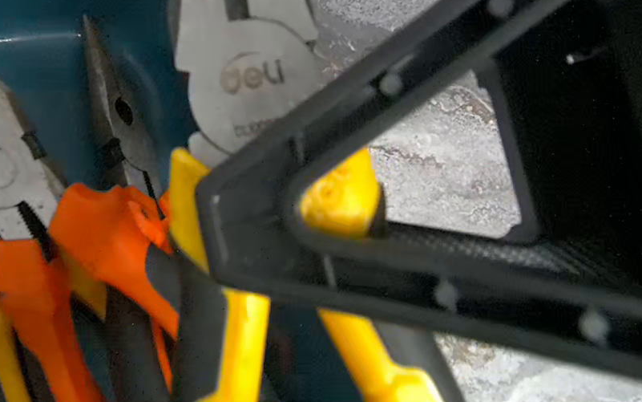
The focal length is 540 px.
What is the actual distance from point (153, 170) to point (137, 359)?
64 mm

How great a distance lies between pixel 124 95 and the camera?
7.23 inches

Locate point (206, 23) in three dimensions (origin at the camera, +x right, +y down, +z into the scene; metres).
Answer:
(-0.021, -0.030, 0.092)

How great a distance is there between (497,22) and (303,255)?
37mm

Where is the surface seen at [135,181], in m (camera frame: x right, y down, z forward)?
(-0.062, -0.006, 0.171)

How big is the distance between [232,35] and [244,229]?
34 mm

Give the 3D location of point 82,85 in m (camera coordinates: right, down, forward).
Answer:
(-0.092, -0.042, 0.191)

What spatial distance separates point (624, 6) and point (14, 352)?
15.5 centimetres

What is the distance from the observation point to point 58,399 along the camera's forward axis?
0.139 m

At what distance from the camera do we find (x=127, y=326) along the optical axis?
0.143m

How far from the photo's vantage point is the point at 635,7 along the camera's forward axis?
0.067 meters

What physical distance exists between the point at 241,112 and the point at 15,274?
0.086m

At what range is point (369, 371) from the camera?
8.6cm

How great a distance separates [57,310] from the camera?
13.9 centimetres

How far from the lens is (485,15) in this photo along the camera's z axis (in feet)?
0.217

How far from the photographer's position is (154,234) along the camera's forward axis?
0.144 m

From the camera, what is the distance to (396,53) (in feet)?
0.219
